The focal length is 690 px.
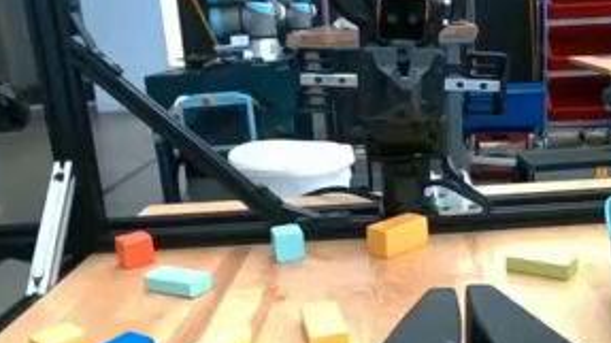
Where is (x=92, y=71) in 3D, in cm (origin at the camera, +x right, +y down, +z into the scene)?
(-21.9, -10.4, 76.0)

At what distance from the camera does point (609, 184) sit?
0.859 m

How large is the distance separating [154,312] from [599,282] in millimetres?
395

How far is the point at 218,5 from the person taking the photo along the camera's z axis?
2.898 m

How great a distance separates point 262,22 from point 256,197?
219.4 cm

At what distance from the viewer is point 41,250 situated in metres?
0.728

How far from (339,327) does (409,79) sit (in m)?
0.204

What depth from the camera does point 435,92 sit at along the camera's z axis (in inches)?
22.64

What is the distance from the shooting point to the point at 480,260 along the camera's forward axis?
0.661 meters

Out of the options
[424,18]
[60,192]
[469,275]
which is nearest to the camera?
[424,18]

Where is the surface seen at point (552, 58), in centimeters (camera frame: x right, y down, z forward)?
(145.3, -66.1, 392.6)

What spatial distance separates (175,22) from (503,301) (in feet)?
17.553

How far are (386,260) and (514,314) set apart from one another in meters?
0.602

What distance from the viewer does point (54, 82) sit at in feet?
2.505

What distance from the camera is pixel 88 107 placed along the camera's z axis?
0.803 metres

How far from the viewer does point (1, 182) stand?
14.797 feet

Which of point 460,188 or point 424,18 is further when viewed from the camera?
point 460,188

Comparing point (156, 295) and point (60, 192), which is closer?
point (156, 295)

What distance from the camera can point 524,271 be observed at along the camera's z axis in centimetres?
62.4

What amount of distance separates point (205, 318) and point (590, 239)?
1.295 ft

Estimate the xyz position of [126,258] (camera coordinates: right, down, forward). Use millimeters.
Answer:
(-182, 91, 741)

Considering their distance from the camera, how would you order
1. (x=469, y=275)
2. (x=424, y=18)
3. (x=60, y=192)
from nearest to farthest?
(x=424, y=18), (x=469, y=275), (x=60, y=192)
